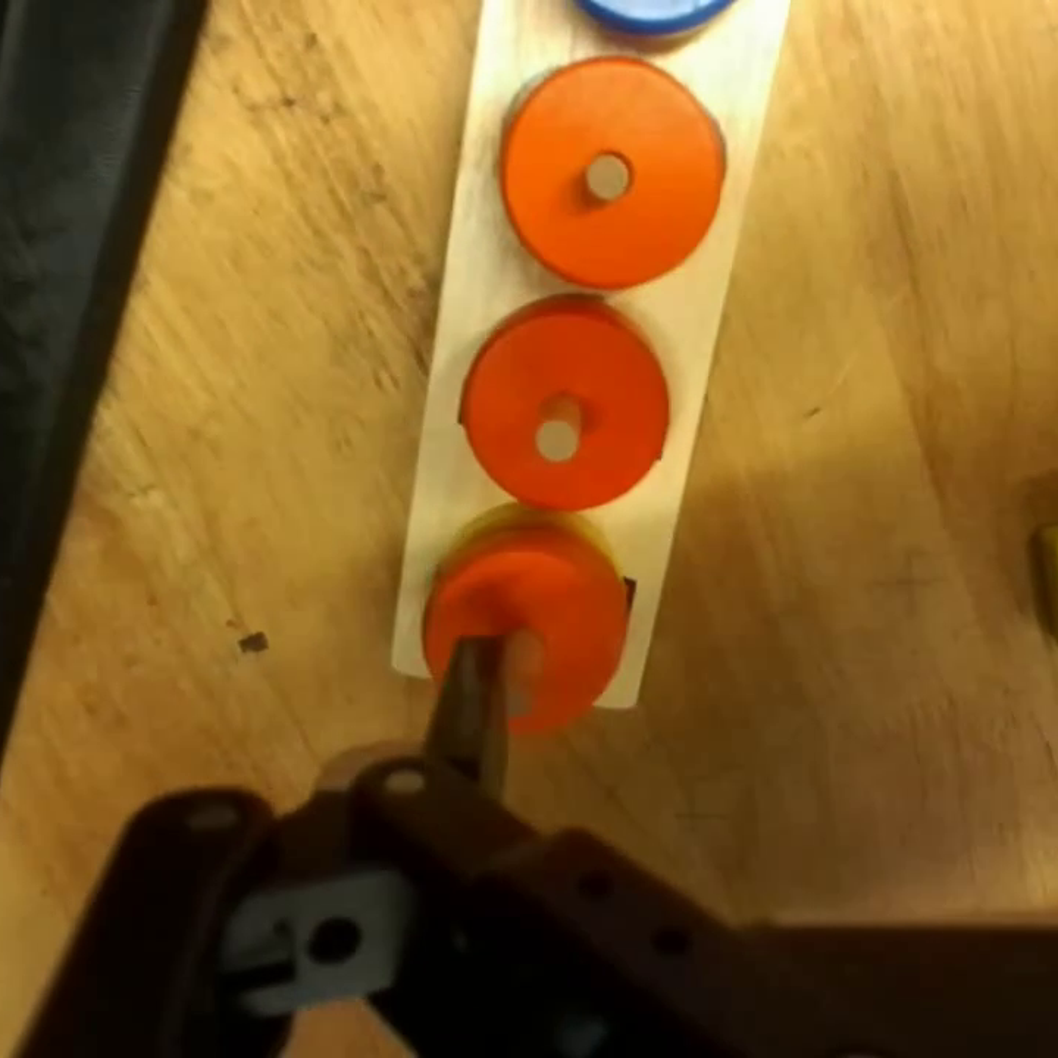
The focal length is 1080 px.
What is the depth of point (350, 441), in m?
0.22
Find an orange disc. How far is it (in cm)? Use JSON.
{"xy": [613, 156], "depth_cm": 17.7}
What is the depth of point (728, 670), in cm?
23.9
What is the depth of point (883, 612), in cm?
23.5
